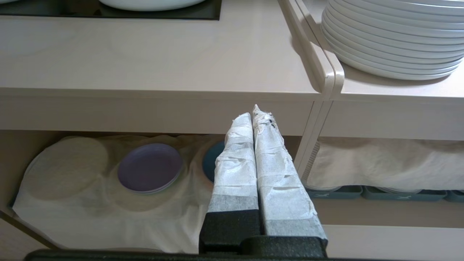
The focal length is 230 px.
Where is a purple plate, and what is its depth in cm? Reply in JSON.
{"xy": [150, 166], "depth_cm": 74.3}
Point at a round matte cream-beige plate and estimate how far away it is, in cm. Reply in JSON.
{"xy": [63, 170], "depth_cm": 72.8}
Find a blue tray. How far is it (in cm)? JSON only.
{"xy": [372, 193], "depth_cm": 73.1}
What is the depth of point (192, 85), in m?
0.35
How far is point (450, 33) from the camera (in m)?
0.31
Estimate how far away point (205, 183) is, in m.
0.69
